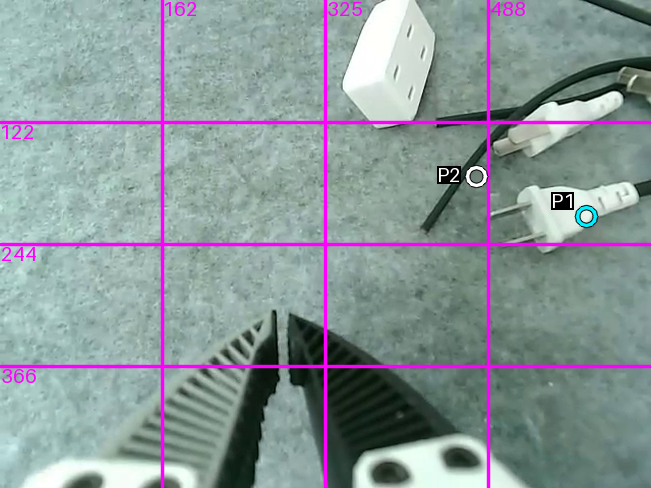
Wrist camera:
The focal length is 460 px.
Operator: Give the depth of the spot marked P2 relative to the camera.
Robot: 16.3 cm
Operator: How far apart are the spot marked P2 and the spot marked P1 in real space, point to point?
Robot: 3.6 cm
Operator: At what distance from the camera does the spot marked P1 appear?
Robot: 14.5 cm
